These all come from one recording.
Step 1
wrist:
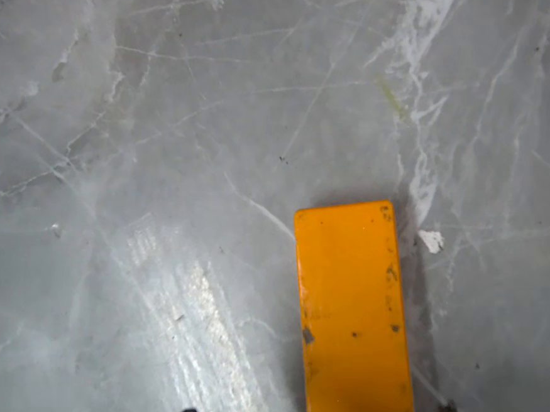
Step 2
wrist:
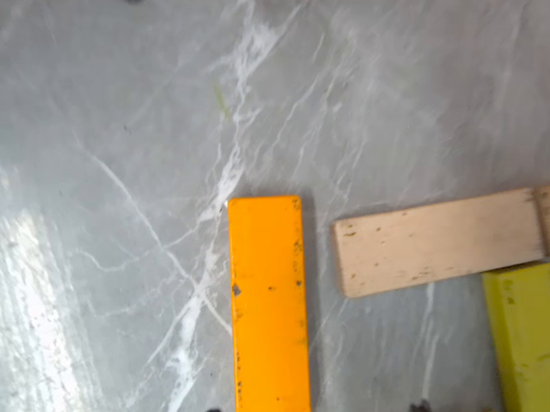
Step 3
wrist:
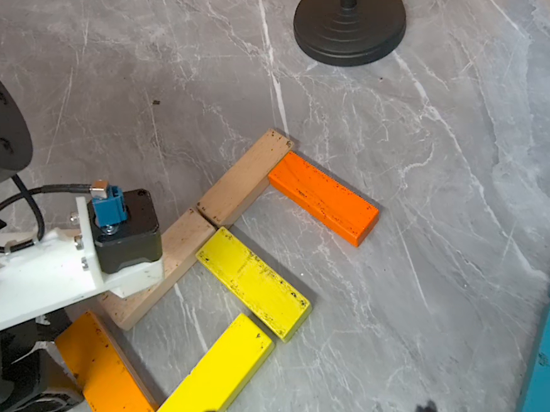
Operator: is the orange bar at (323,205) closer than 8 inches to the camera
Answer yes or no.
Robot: No
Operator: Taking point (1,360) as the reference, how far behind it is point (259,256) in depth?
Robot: About 3.7 inches
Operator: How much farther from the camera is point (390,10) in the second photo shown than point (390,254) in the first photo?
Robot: 3.1 inches
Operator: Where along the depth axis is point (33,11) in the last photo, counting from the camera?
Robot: About 21.3 inches
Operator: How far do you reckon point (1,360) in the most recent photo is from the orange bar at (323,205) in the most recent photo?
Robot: About 8.3 inches
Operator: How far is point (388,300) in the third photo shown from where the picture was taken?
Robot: About 11.5 inches
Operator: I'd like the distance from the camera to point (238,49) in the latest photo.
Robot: About 17.5 inches
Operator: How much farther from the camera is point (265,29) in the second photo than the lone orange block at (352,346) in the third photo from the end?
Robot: 2.9 inches
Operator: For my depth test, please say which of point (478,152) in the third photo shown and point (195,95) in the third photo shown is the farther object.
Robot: Point (195,95) in the third photo shown
